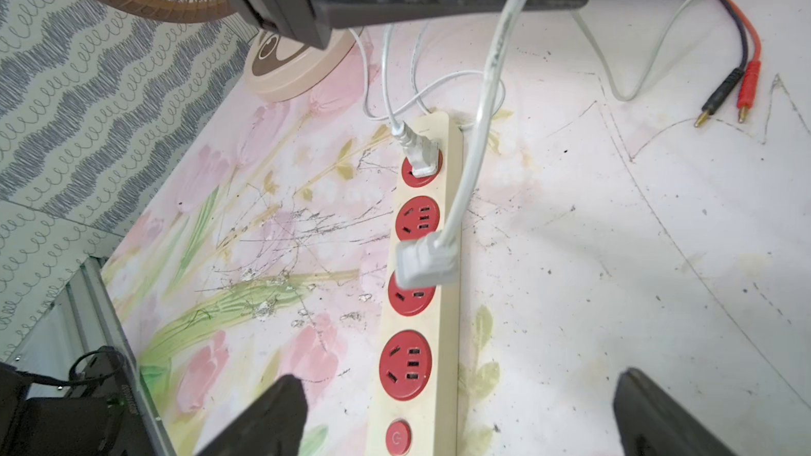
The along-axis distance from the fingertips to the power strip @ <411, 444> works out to 5 cm.
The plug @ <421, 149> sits 18 cm from the gripper's fingertips.
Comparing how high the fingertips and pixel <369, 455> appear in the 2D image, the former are higher.
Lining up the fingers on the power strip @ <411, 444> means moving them 3 cm left and 12 cm down.
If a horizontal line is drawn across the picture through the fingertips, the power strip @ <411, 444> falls below it.
